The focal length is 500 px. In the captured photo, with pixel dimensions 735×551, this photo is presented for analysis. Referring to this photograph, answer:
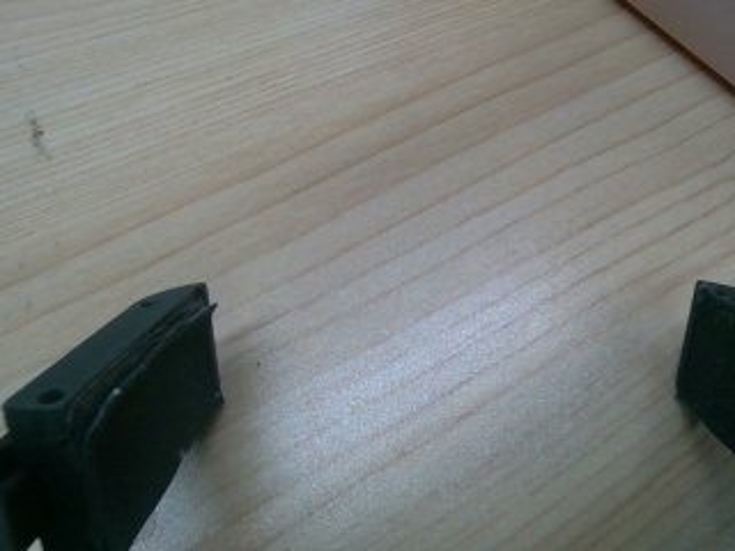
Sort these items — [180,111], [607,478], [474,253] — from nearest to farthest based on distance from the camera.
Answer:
[607,478] → [474,253] → [180,111]

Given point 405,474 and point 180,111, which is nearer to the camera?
point 405,474

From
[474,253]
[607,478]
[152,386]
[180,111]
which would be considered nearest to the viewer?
[152,386]

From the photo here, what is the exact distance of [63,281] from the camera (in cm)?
11.6

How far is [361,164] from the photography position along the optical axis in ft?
0.416

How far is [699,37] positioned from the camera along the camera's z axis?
0.436 feet

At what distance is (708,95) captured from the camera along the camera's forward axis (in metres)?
0.133

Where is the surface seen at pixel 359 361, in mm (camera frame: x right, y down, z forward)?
(-2, 18, 105)

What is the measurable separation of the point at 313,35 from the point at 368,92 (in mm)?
29

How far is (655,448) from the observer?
94 millimetres

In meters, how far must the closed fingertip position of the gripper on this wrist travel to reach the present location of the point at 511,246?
0.023

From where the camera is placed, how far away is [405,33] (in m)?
0.147

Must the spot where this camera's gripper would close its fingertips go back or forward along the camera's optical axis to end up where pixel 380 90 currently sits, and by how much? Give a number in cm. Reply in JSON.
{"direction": "forward", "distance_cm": 2.5}

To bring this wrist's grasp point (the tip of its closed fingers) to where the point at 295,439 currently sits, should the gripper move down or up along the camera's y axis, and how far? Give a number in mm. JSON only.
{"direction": "down", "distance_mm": 25}

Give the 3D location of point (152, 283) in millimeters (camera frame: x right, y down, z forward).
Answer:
(-48, 2, 115)

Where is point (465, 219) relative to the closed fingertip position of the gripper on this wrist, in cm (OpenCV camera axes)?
(0.7, -2.1, 0.6)

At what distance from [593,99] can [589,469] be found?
9.7 centimetres

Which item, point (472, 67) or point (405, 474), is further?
point (472, 67)

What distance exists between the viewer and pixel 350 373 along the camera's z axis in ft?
0.341

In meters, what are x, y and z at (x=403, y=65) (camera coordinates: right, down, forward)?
(0.010, -0.060, 0.142)

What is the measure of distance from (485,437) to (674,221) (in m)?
0.071

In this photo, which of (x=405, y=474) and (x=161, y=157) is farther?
(x=161, y=157)

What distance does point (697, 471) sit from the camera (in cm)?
9.2

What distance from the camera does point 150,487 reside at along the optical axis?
0.070 metres
